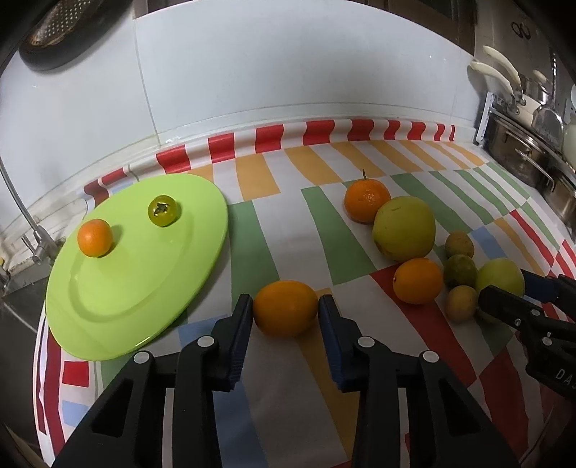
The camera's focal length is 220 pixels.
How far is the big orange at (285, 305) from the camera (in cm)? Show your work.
True size ~ 3.0 cm
Edge pixels: (285, 280), (285, 337)
Size in pixels = 337 - 280 = 57 px
Depth = focal length * true size / size in pixels = 220 * 3.0 / 57 = 11.6 cm
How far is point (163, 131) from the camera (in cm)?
24.2
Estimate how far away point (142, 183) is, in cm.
22.7
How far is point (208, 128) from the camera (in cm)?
26.1
